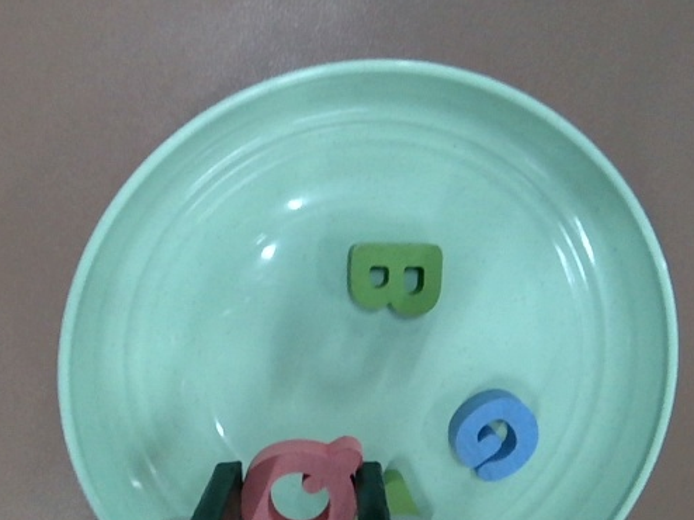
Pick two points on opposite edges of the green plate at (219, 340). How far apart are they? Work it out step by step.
Actual size ≈ 18.9 cm
Edges: (71, 294), (675, 328)
Apparent size = √((675 - 71)² + (328 - 294)²) = 605 px
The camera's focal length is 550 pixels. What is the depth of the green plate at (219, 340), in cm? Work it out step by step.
Depth = focal length · actual size / apparent size = 550 · 18.9 / 605 = 17.2 cm
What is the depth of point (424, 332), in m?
0.194
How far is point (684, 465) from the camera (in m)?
0.216
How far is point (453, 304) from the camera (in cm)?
19.3
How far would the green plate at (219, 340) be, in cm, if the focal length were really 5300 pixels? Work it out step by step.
Depth = focal length · actual size / apparent size = 5300 · 18.9 / 605 = 165.6 cm
